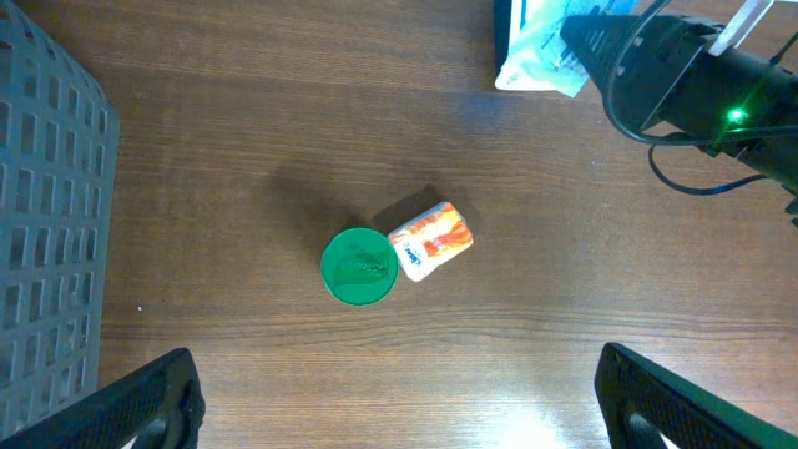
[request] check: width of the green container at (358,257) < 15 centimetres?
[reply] Yes
